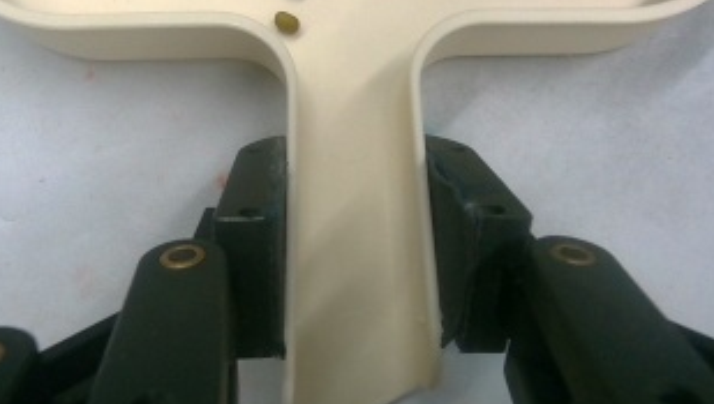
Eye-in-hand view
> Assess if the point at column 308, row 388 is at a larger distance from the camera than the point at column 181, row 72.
nope
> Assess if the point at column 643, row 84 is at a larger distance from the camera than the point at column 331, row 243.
yep
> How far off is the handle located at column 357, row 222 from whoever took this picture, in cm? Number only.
9.9
